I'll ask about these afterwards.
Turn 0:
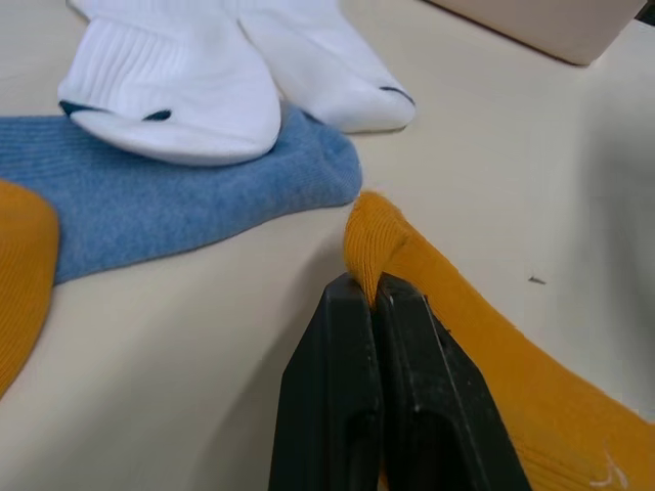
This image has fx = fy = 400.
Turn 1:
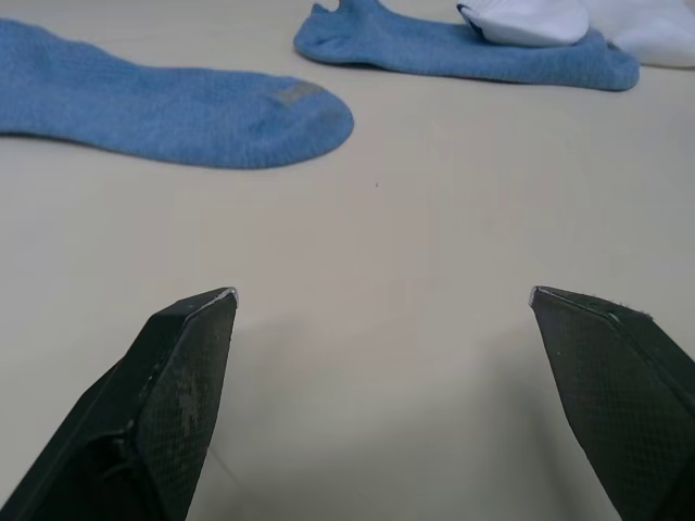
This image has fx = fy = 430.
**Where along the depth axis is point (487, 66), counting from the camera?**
~23.5 cm.

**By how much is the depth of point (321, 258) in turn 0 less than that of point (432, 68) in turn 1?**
9.9 cm.

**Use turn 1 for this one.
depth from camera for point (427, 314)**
~12.1 cm.

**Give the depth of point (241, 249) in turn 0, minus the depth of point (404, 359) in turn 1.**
2.3 cm.

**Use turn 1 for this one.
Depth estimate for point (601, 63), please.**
~23.5 cm.

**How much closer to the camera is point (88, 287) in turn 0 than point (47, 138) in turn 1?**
7.3 cm.

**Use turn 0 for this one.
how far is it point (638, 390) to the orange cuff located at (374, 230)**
~10.1 cm.

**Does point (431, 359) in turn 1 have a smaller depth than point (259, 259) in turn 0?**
Yes.

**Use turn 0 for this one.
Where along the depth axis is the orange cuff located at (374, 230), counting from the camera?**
~11.2 cm.

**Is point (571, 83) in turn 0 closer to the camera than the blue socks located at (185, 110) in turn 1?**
No.

